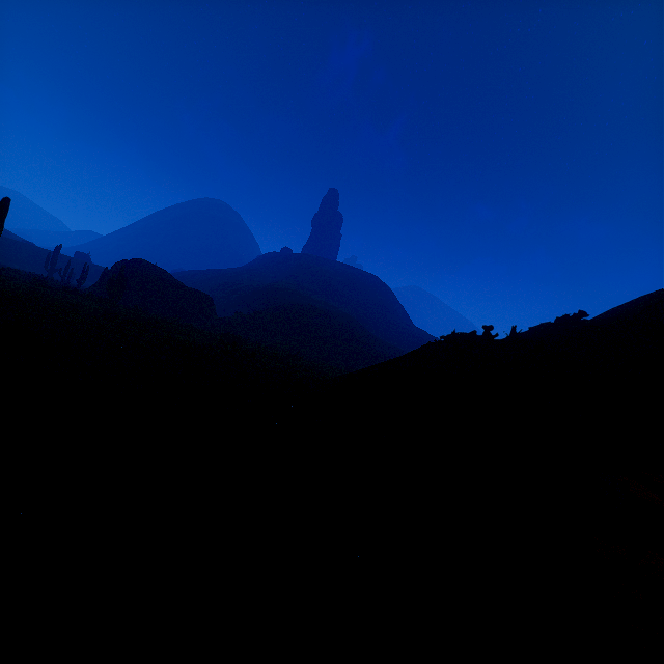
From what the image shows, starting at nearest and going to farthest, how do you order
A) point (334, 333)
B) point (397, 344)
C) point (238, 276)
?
point (334, 333), point (397, 344), point (238, 276)

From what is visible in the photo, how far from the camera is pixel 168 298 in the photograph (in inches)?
1298

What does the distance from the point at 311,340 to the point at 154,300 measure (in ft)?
54.1

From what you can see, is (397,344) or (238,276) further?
(238,276)

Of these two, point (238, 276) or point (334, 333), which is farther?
point (238, 276)

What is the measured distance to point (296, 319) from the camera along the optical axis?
132 feet

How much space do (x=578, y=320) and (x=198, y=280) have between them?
71.9 metres

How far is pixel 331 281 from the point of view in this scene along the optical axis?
240 ft

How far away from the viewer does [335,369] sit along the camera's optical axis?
2366cm

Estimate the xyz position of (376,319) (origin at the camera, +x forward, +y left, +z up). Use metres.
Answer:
(67.88, -9.01, 2.65)

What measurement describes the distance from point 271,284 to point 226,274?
2117 cm

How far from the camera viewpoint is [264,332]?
35.0 m

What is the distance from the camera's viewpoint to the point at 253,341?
28.6 metres

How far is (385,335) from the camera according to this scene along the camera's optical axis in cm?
6438

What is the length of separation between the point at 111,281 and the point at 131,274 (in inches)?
414

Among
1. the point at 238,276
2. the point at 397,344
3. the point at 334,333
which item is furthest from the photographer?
the point at 238,276

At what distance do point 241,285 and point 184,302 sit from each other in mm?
29251

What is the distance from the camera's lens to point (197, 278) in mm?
74875

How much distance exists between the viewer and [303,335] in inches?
1506

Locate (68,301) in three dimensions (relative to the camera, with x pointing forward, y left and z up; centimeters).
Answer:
(1656, 1312, 153)

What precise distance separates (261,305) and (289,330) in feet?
33.4

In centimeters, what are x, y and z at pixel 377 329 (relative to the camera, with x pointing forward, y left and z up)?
(6431, -874, 50)
